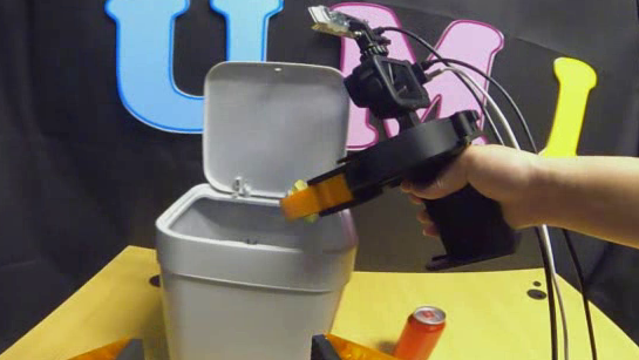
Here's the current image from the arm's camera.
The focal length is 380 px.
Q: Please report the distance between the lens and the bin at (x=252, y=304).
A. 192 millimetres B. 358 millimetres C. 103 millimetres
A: B
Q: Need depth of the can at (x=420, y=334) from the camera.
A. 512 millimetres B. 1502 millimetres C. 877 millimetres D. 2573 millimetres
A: A
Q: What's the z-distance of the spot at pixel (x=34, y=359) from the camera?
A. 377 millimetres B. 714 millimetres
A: A
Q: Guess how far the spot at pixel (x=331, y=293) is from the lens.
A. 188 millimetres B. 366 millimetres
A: B
